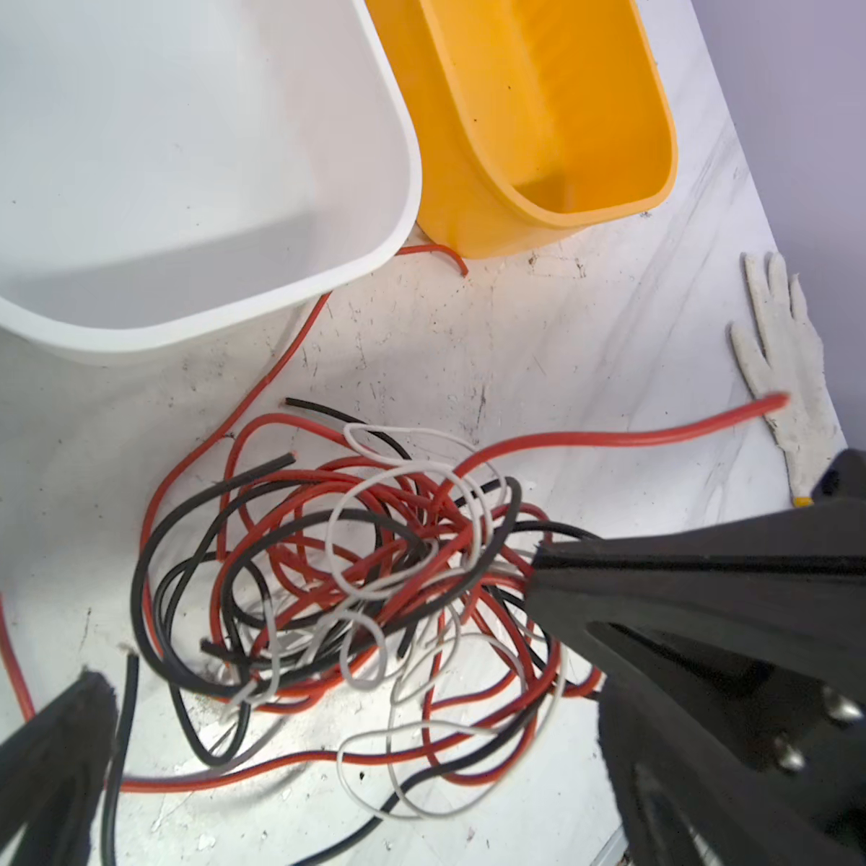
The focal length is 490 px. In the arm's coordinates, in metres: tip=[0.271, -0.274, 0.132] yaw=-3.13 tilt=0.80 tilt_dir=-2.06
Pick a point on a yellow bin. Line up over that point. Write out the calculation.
Yellow bin: pixel (531, 88)
Spot straight below the gripper: (240, 630)
Offset right in the picture ≈ 0.178 m
Offset up in the picture ≈ 0.302 m
Picture right, in the arm's axes = (cos(yaw), sin(yaw)) = (cos(-3.13), sin(-3.13)) = (-1.000, -0.012)
Picture up, in the arm's axes = (-sin(yaw), cos(yaw)) = (0.012, -1.000)
Move = offset right × picture right + offset up × picture up = 0.178 × (-1.000, -0.012) + 0.302 × (0.012, -1.000) = (-0.174, -0.304) m
Target = tip + move = (0.271, -0.274) + (-0.174, -0.304) = (0.097, -0.578) m
Distance to move = √((-0.174)² + (-0.304)²) = 0.350 m
Lined up before moving (within 0.02 m)? 0.350 ≥ 0.02, so no
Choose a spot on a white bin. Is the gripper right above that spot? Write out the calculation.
White bin: pixel (137, 169)
Spot straight below the gripper: (240, 630)
Offset right in the picture ≈ -0.048 m
Offset up in the picture ≈ 0.170 m
Picture right, in the arm's axes = (cos(yaw), sin(yaw)) = (cos(-3.13), sin(-3.13)) = (-1.000, -0.012)
Picture up, in the arm's axes = (-sin(yaw), cos(yaw)) = (0.012, -1.000)
Move = offset right × picture right + offset up × picture up = -0.048 × (-1.000, -0.012) + 0.170 × (0.012, -1.000) = (0.050, -0.169) m
Target = tip + move = (0.271, -0.274) + (0.050, -0.169) = (0.321, -0.443) m
Distance to move = √(0.050² + (-0.169)²) = 0.176 m
Lined up (within 0.02 m)? 0.176 ≥ 0.02, so no
